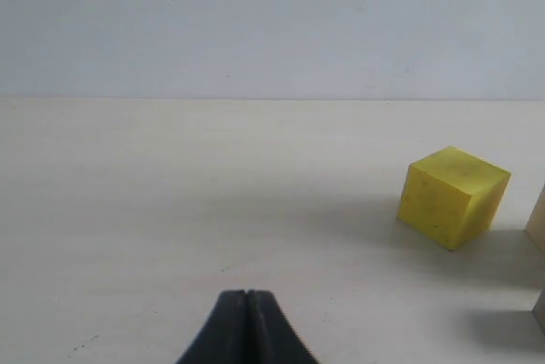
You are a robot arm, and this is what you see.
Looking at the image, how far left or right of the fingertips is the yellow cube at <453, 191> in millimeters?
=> 167 to the right
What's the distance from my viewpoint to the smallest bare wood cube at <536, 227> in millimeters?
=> 409
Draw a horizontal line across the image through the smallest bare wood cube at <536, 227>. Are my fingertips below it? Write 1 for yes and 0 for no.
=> 1
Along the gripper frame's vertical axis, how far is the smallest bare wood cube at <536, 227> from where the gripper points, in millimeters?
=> 92 down
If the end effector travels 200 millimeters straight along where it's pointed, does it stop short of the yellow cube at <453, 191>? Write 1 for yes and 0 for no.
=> 1
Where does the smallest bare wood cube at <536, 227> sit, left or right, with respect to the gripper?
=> right
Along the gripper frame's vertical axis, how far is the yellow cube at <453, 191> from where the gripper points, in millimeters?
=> 51 down
